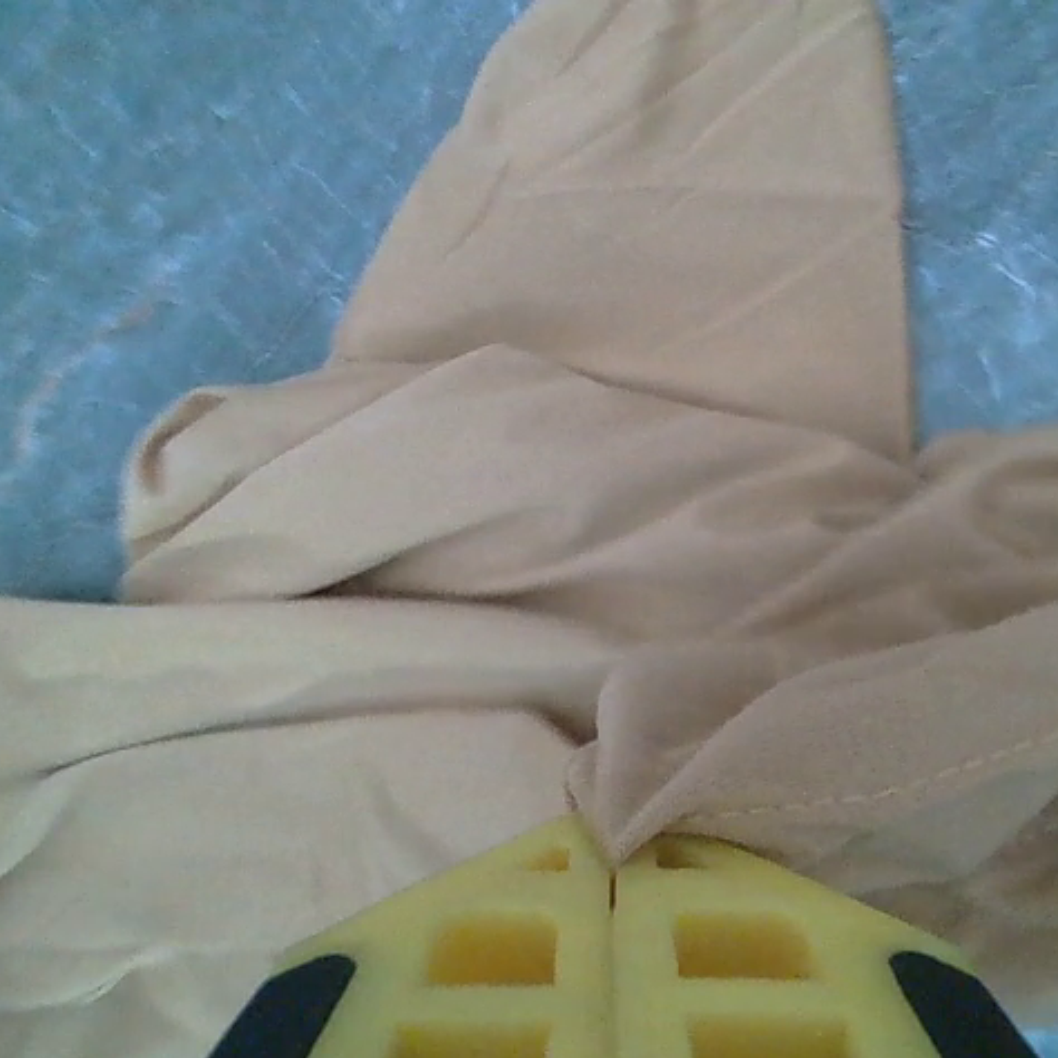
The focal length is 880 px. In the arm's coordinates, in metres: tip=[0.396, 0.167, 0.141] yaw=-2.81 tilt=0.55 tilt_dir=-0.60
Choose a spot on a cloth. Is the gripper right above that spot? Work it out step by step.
Cloth: pixel (599, 536)
Where the gripper would land: (796, 666)
Gap right in the image ≈ -0.036 m
Gap up in the image ≈ 0.031 m
Image right, in the arm's axes = (cos(yaw), sin(yaw)) = (cos(-2.81), sin(-2.81)) = (-0.946, -0.326)
Image up, in the arm's axes = (-sin(yaw), cos(yaw)) = (0.326, -0.946)
Move = gap right · image right + gap up · image up = -0.036 · (-0.946, -0.326) + 0.031 · (0.326, -0.946) = (0.044, -0.018) m
Goal = tip + move = (0.396, 0.167) + (0.044, -0.018) = (0.440, 0.149) m
Distance to move = √(0.044² + (-0.018)²) = 0.048 m
Lined up (within 0.02 m)? 0.048 ≥ 0.02, so no
